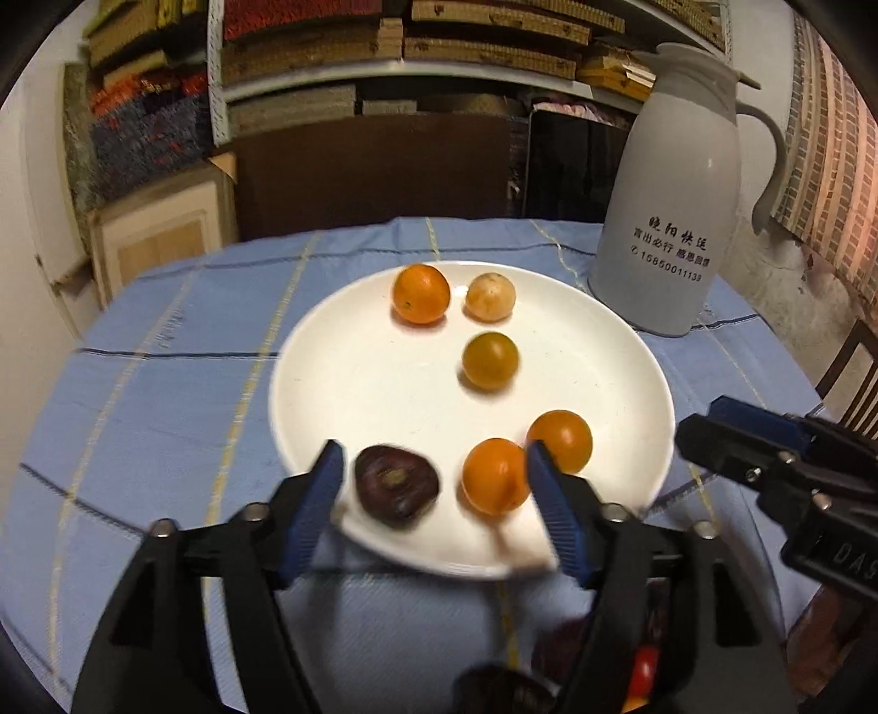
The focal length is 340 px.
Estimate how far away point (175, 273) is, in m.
0.359
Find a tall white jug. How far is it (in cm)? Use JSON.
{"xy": [675, 231], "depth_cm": 22.5}
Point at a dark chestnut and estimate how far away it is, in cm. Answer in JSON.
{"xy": [397, 489], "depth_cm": 14.3}
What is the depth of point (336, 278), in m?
0.337
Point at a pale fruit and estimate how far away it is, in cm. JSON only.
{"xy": [490, 297], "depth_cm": 26.3}
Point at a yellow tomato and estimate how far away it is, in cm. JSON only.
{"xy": [490, 361], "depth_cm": 20.6}
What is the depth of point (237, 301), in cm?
30.7
